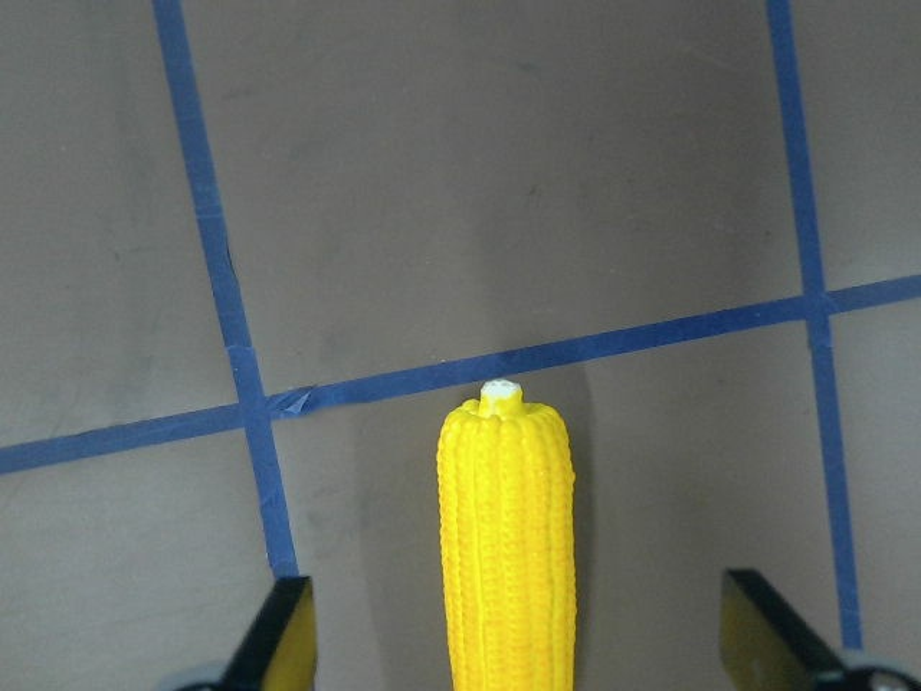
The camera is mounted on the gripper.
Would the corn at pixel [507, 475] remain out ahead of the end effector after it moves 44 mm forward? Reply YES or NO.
YES.
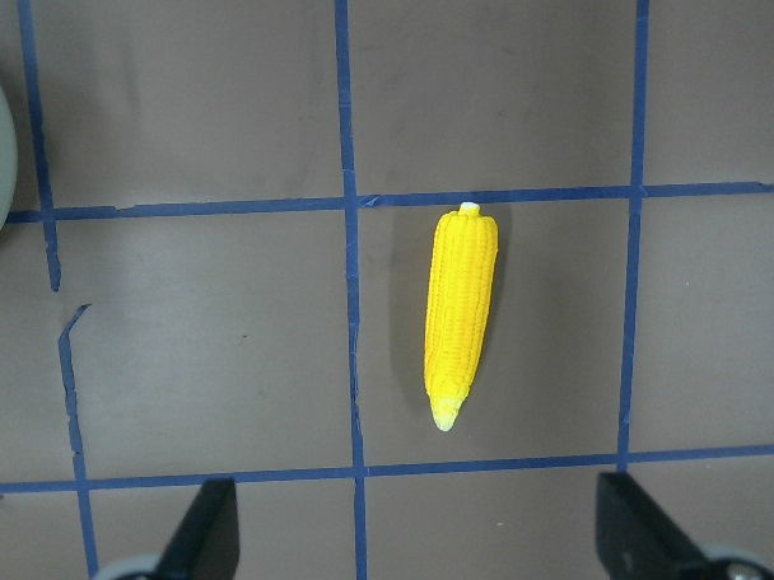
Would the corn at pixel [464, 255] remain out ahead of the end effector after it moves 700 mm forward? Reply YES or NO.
NO.
